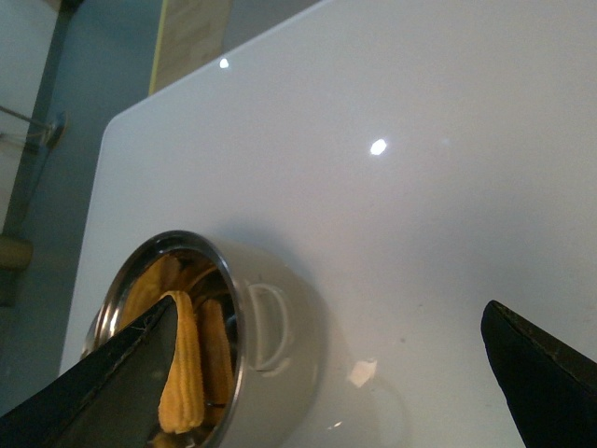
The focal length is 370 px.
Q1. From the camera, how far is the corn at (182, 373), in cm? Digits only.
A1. 36.8

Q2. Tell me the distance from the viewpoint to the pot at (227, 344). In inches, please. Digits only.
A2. 16.6

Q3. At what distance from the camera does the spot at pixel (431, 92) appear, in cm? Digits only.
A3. 42.3

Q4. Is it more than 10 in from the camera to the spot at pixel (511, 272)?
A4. yes

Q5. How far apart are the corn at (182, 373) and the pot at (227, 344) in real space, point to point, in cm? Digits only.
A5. 6.5

